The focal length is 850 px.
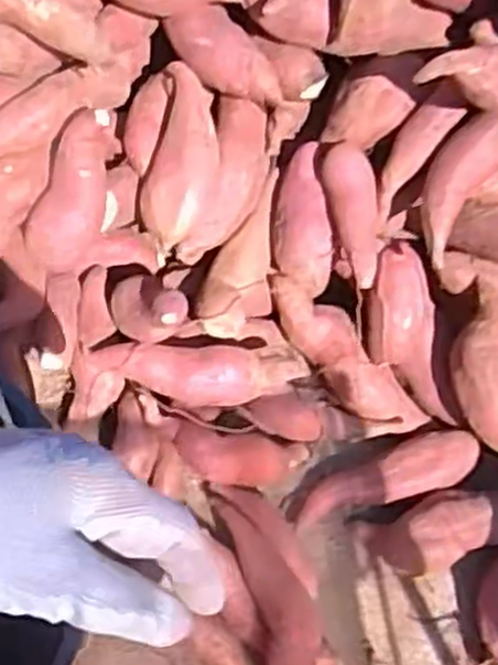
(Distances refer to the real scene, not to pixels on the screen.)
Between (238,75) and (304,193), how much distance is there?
0.10m

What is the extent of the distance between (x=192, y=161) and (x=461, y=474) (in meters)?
0.33

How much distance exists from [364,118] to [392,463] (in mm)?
269

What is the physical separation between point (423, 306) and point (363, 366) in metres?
0.07

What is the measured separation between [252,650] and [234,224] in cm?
33.3

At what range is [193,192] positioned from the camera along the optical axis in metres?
0.64

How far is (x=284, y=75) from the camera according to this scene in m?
0.67

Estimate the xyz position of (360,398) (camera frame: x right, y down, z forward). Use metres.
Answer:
(0.089, 0.057, 0.722)

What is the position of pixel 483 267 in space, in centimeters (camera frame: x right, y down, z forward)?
(18.2, -4.9, 71.8)

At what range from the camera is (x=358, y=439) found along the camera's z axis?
0.73 m

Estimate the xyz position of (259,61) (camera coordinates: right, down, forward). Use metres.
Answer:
(0.004, -0.201, 0.665)

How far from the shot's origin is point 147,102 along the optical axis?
685mm

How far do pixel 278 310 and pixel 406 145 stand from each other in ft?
0.53

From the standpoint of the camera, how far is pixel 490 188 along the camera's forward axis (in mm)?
676

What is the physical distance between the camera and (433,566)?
2.214ft

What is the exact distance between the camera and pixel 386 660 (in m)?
0.68

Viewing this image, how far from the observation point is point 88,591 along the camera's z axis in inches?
10.55

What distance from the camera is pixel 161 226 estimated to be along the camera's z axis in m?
0.65
